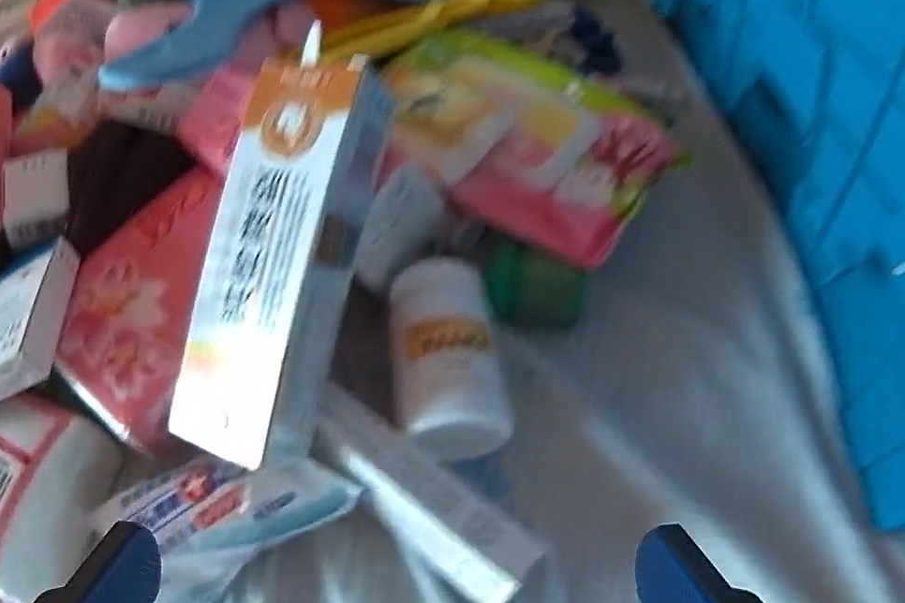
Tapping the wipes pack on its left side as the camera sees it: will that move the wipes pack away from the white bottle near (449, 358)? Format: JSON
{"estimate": "no"}
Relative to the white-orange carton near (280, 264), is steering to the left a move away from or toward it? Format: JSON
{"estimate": "toward"}
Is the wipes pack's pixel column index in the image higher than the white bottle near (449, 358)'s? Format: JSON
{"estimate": "no"}
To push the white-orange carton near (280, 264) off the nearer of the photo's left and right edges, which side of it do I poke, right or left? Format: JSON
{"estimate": "right"}
